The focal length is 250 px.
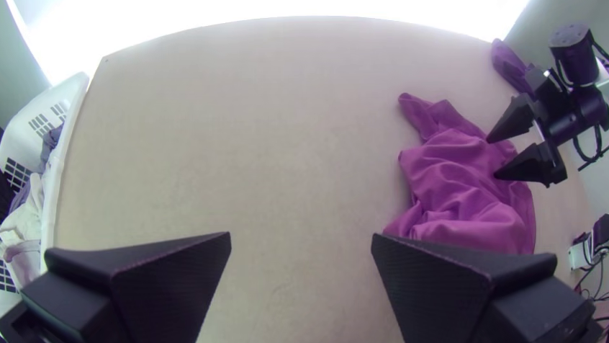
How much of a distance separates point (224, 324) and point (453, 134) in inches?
15.37

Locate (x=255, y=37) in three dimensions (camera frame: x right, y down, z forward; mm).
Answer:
(-90, -252, 411)

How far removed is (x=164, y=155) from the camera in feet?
0.94

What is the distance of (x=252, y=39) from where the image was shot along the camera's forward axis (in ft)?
1.33

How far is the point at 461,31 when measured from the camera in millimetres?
578

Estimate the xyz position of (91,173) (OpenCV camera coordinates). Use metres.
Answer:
(-0.310, 0.001, 0.262)

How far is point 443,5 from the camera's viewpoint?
2.088 feet

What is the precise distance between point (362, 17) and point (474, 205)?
1.560 ft

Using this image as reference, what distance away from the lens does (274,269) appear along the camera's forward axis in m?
0.24

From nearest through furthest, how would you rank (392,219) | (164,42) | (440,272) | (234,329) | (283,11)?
(440,272) < (234,329) < (392,219) < (164,42) < (283,11)

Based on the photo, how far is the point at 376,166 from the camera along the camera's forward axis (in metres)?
0.31

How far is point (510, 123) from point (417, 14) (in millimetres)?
479

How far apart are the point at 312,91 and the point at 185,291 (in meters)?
0.33

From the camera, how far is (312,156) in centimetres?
30.7

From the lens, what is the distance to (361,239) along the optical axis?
0.27 metres

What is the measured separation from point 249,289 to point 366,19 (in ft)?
1.88

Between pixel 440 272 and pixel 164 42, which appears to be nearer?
pixel 440 272

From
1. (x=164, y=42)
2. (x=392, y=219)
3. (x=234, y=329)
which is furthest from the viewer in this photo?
(x=164, y=42)

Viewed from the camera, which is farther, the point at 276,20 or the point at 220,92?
the point at 276,20

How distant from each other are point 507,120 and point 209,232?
427 millimetres

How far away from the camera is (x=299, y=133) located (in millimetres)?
321

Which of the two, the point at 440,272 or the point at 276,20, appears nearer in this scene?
the point at 440,272

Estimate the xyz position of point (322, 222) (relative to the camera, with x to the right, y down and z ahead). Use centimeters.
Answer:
(2.0, 5.6, 27.1)
